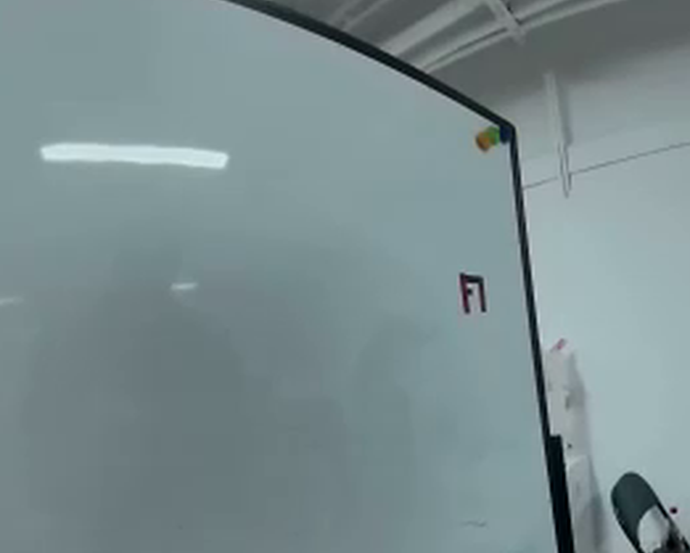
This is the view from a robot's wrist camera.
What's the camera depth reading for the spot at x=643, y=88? 1.56 meters.
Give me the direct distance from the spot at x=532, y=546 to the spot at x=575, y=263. 1.51 meters.
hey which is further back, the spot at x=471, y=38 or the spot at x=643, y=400 The spot at x=471, y=38.
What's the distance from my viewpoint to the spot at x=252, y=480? 0.36 meters.
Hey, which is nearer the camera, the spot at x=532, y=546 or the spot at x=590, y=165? The spot at x=532, y=546.
